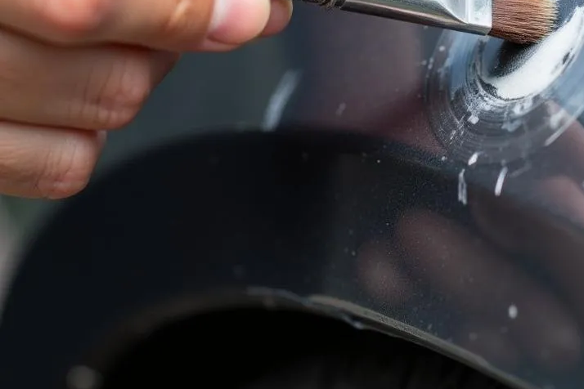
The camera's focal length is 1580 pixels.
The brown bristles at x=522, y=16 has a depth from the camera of 26.3 centimeters.
